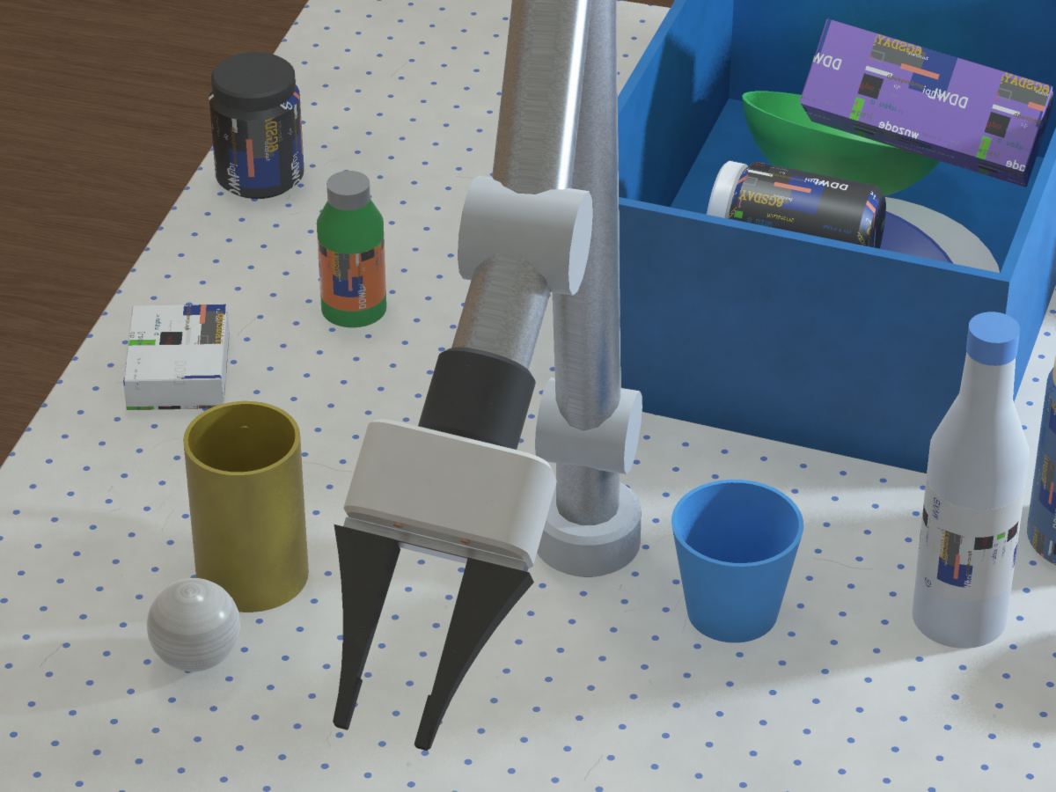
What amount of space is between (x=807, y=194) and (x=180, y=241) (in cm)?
48.9

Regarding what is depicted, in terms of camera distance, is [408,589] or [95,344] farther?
[95,344]

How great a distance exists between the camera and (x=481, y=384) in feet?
4.848

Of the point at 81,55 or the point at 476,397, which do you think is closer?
the point at 476,397

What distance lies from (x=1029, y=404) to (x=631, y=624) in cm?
35.7

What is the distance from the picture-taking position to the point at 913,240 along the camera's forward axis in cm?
214.1

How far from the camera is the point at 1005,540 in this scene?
6.042ft

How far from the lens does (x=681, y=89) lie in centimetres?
221.4

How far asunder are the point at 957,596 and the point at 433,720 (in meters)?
0.516

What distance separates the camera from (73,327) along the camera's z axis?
10.694 ft

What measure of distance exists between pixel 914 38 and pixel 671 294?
0.399 m

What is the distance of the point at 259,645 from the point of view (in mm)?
1893

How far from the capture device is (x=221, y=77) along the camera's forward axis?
87.81 inches

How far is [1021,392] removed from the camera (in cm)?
209.0

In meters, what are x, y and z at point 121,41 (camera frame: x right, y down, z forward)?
(-0.501, -0.436, 3.710)

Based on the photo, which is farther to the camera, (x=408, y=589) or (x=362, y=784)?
(x=408, y=589)

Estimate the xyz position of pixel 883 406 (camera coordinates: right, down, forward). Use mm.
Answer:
(236, 7, 2000)
